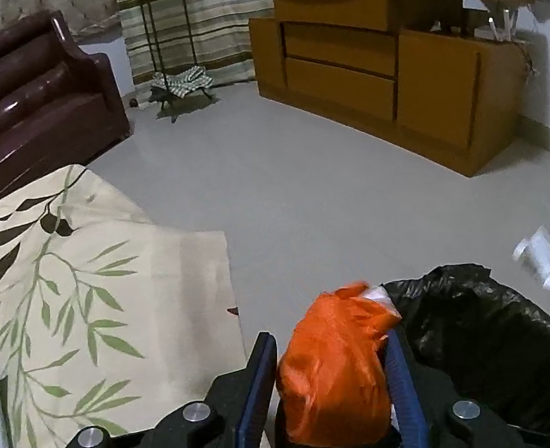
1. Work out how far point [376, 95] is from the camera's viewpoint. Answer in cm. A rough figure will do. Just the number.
137
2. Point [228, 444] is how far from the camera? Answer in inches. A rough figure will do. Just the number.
3
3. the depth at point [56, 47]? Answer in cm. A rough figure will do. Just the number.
185
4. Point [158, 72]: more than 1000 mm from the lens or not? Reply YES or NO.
YES.
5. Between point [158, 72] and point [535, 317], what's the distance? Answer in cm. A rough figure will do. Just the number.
235
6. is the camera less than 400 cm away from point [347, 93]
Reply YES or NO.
YES.
